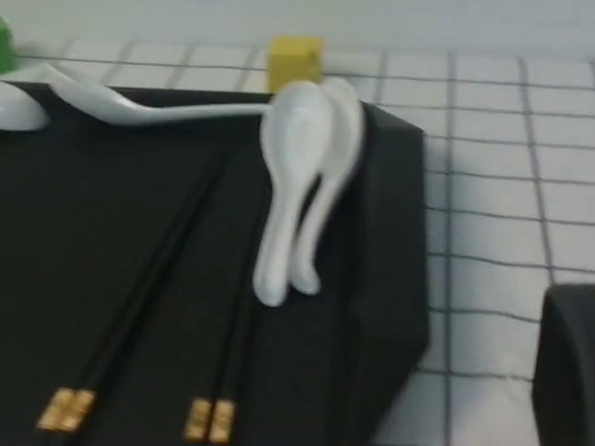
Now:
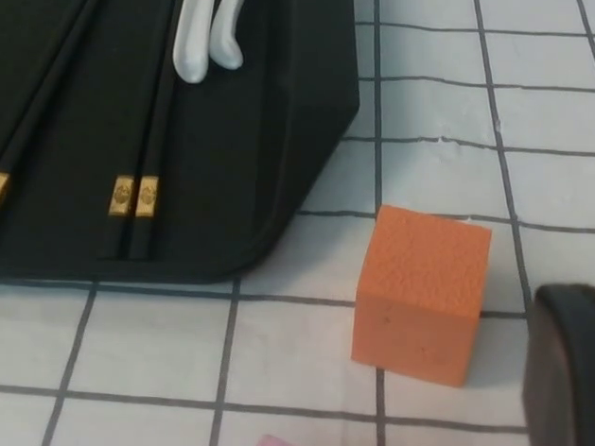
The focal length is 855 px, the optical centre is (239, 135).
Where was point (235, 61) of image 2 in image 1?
[312, 288]
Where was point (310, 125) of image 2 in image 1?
[382, 357]
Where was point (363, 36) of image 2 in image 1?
[435, 267]
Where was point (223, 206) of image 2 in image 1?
[296, 433]
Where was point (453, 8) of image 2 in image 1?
[523, 244]
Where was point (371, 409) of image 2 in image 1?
out of view
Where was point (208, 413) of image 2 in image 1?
out of view
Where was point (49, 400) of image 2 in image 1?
out of view
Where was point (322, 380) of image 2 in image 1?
out of view
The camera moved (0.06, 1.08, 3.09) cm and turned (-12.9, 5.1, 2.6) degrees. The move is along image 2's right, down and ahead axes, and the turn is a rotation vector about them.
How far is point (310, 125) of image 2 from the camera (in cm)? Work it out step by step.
In image 1: (382, 357)
Lens distortion: small
With the camera's turn undone = (382, 357) rotated by (12.9, -5.1, -2.6) degrees = (306, 154)
Shift in y = 154 - 125 = 29 px
Pixels from centre = 154 - 135 = 19 px
Depth = (focal length * move down - pixels from centre * move ahead) / shift = (855 * 1.08 - 19 * 3.09) / 29 = (923.4 - 58.71) / 29 = 864.69 / 29 = 29.8 cm
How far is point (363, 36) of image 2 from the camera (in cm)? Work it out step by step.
In image 1: (435, 267)
Lens distortion: small
With the camera's turn undone = (435, 267) rotated by (12.9, -5.1, -2.6) degrees = (356, 66)
Shift in y = 66 - 36 = 30 px
Pixels from centre = 66 - 135 = -69 px
Depth = (focal length * move down - pixels from centre * move ahead) / shift = (855 * 1.08 - (-69) * 3.09) / 30 = (923.4 - (-213.21)) / 30 = 1136.61 / 30 = 37.9 cm
